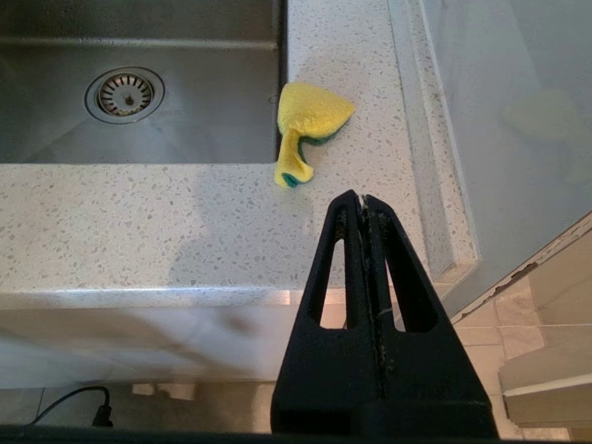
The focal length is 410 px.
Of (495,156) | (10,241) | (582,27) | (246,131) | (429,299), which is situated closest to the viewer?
(429,299)

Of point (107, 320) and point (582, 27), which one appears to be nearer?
point (582, 27)

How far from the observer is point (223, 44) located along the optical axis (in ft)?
2.10

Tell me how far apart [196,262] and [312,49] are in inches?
8.23

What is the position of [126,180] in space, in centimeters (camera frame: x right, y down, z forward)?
(-10.6, -2.6, 26.3)

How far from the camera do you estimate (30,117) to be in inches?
23.25

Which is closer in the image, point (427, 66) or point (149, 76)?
point (427, 66)

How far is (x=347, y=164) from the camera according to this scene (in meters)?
0.28

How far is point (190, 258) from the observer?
9.40 inches

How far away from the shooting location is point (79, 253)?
239 mm

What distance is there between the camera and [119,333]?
1.026 feet

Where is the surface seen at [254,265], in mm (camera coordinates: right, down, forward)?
(-23, 25, 238)

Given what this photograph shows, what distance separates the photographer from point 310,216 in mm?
258

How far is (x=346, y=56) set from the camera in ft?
1.09

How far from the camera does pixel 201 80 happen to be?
2.034ft

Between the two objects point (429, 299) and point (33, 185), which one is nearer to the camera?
point (429, 299)

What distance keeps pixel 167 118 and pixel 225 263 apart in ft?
1.37

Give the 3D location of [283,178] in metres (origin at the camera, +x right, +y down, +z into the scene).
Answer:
(-0.007, -0.027, 0.258)

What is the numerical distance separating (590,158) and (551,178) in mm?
21

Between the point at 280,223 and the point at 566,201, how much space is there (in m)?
0.16

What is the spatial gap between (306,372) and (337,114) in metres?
0.23

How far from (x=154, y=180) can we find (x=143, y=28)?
1.520 ft

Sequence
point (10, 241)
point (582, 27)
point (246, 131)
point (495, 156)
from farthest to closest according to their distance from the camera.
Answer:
point (246, 131) → point (10, 241) → point (495, 156) → point (582, 27)
